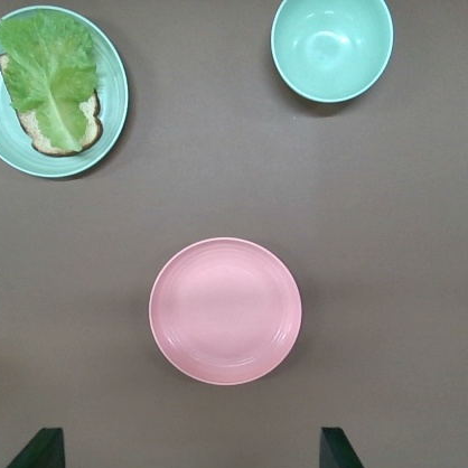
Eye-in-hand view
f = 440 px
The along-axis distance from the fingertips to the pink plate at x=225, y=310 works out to 0.422 m.
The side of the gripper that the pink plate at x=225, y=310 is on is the right.
